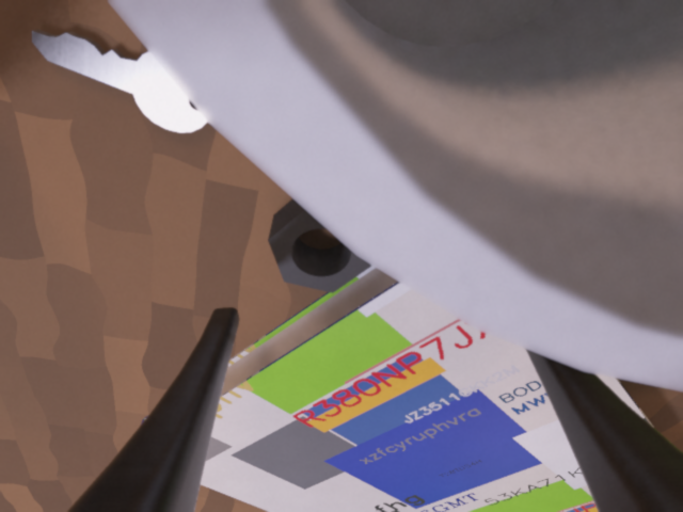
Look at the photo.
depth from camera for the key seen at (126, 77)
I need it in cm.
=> 9.0
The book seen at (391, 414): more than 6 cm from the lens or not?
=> yes
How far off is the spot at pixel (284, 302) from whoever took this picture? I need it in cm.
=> 13.7
